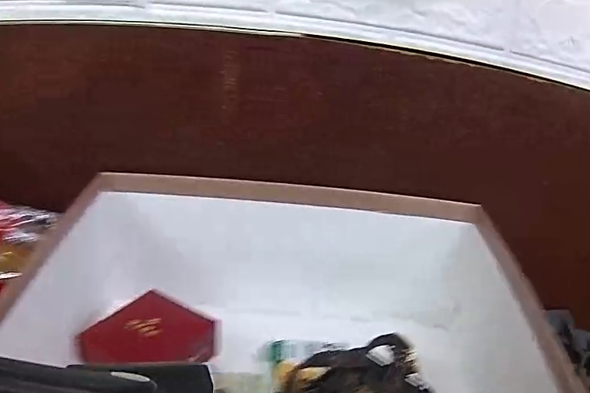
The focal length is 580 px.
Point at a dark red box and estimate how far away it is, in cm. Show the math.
Location: (150, 328)
Edge pixels: (87, 328), (216, 325)
Size in pixels = √((216 − 87)² + (328 − 325)²) = 129 px
Actual size ≈ 9.5 cm
Depth = focal length × actual size / size in pixels = 580 × 9.5 / 129 = 42.7 cm
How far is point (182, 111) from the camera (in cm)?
42.9
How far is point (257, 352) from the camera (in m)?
0.444
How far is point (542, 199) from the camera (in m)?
0.425
